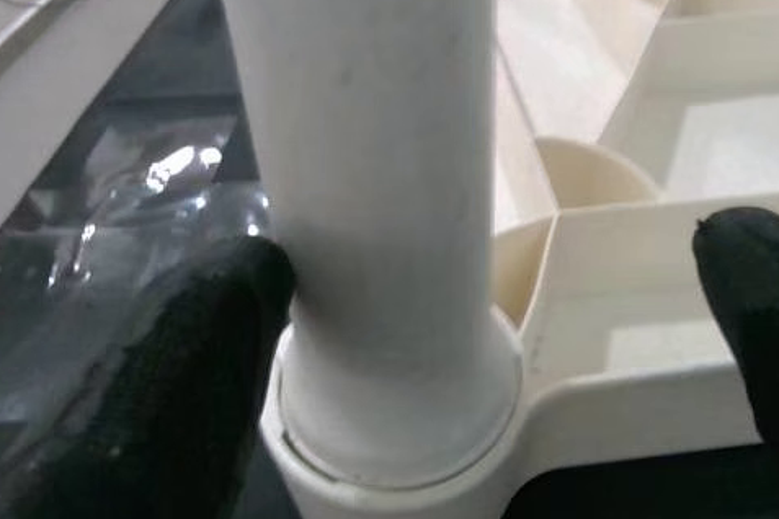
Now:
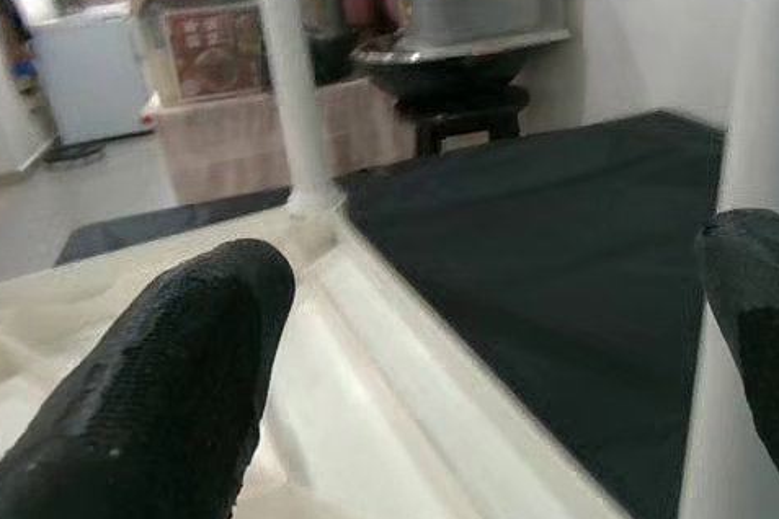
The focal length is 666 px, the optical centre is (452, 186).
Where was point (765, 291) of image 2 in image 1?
on the gripper
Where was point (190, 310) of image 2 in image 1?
on the gripper
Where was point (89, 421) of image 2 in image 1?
on the gripper
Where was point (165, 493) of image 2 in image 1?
on the gripper
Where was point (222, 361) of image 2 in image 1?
on the gripper
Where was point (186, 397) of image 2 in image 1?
on the gripper
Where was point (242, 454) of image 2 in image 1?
on the gripper
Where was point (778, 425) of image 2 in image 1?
on the gripper
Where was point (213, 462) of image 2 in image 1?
on the gripper
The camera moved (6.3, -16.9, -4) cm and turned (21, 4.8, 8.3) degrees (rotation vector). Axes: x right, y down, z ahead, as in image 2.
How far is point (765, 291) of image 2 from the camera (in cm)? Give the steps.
Same point in image 1: it moves with the camera, so can't triangulate
Depth: about 8.1 cm
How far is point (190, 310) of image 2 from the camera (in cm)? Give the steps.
Same point in image 1: it moves with the camera, so can't triangulate
Depth: about 7.5 cm
